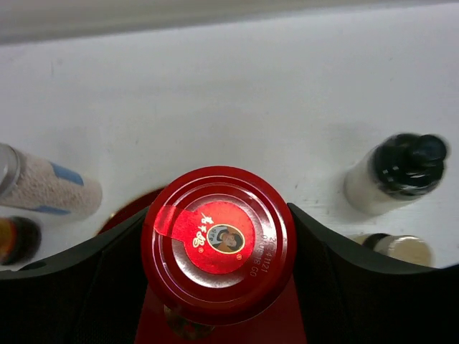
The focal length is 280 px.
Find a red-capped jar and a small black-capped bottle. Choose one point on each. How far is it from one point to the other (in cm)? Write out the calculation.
Red-capped jar: pixel (219, 238), depth ≈ 10.5 cm
Small black-capped bottle: pixel (405, 168), depth ≈ 23.5 cm
Offset in the image plane ≈ 15.4 cm
Depth offset = 23.5 − 10.5 = 13.0 cm
Distance = √(offset in the image plane² + depth offset²) = √(15.4² + 13.0²) = 20.2 cm
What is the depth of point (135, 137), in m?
0.42
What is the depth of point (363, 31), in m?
0.41
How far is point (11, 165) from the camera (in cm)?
26.1
